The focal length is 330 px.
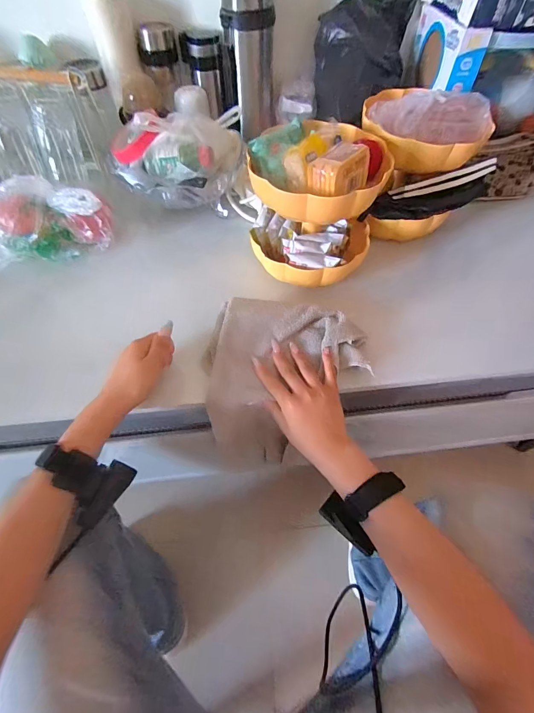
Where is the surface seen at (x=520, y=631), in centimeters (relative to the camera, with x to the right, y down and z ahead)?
(19.5, 21.1, 25.7)

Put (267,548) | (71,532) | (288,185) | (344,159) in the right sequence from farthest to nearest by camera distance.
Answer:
(267,548), (288,185), (344,159), (71,532)

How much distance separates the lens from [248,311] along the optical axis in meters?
0.452

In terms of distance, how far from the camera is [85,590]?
1.109 feet

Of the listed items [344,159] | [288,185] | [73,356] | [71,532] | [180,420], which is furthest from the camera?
[73,356]

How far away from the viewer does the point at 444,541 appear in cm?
31.4

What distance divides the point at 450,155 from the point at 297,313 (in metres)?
0.297

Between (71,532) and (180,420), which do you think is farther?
(180,420)

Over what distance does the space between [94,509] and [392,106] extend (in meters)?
0.640

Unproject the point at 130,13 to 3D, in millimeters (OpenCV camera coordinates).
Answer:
(-236, -591, 577)

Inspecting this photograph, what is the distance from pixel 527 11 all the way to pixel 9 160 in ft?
2.828

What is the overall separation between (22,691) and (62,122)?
2.396 feet

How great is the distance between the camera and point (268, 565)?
2.522 ft

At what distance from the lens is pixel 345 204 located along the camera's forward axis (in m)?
0.392

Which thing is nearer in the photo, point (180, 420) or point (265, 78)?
point (180, 420)

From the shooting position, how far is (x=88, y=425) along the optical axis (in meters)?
0.344

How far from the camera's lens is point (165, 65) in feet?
2.099

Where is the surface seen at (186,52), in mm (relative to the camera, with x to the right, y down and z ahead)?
(-154, -578, 638)

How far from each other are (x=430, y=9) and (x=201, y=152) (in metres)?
0.531

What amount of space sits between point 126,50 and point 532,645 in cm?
95.3

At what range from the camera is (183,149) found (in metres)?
0.490

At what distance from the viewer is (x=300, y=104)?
65.6 centimetres

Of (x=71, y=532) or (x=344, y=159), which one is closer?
(x=71, y=532)
